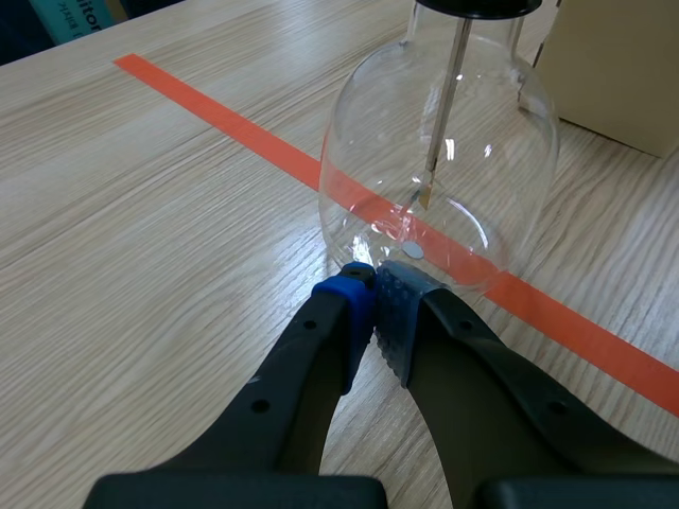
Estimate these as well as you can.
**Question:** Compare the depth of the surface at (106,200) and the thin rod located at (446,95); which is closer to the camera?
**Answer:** the thin rod located at (446,95)

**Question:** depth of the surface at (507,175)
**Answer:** ~15cm

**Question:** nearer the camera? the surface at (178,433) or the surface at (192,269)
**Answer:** the surface at (178,433)

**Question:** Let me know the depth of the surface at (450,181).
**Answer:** ~14cm

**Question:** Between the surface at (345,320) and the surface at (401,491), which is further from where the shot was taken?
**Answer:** the surface at (401,491)

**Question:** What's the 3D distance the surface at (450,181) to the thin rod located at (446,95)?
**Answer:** ~3cm

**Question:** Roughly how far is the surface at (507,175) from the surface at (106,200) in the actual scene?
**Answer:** ~21cm

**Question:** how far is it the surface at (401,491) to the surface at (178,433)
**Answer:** ~8cm

